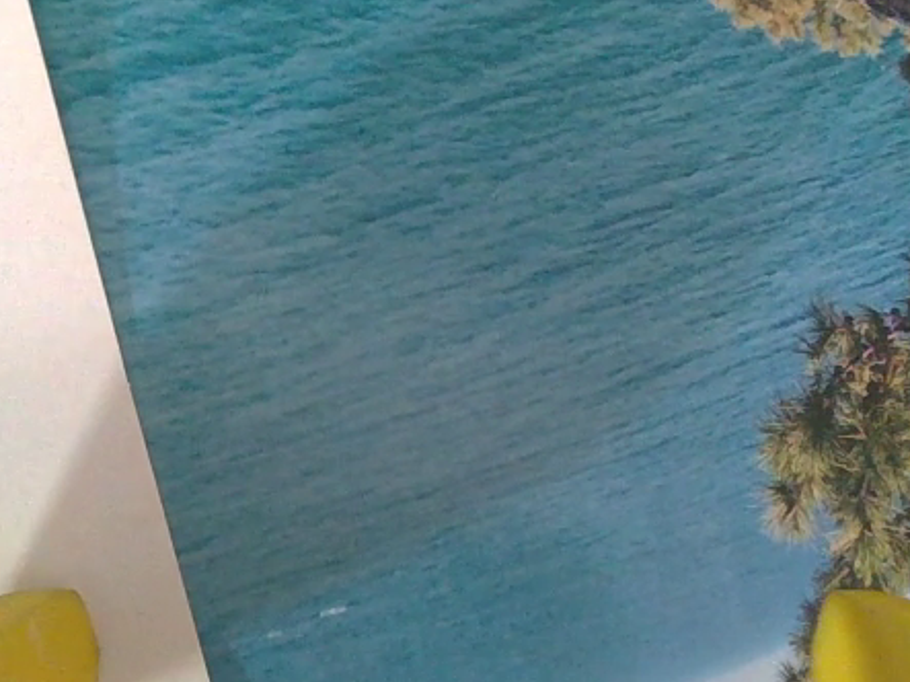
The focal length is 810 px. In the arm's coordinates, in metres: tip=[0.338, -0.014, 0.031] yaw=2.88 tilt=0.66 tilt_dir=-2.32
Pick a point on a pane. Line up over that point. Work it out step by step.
Pane: pixel (471, 229)
Going straight down, the gripper lands at: (408, 609)
Error right in the picture: about 0.010 m
Error up in the picture: about 0.052 m
Picture right, in the arm's axes = (cos(yaw), sin(yaw)) = (cos(2.88), sin(2.88)) = (-0.966, 0.259)
Picture up, in the arm's axes = (-sin(yaw), cos(yaw)) = (-0.259, -0.966)
Move = error right * picture right + error up * picture up = 0.010 * (-0.966, 0.259) + 0.052 * (-0.259, -0.966) = (-0.023, -0.048) m
New position = tip + move = (0.338, -0.014) + (-0.023, -0.048) = (0.315, -0.062) m
Length of the move = sqrt((-0.023)^2 + (-0.048)^2) = 0.053 m
Already lined up (within 0.02 m)? 0.053 >= 0.02, so no
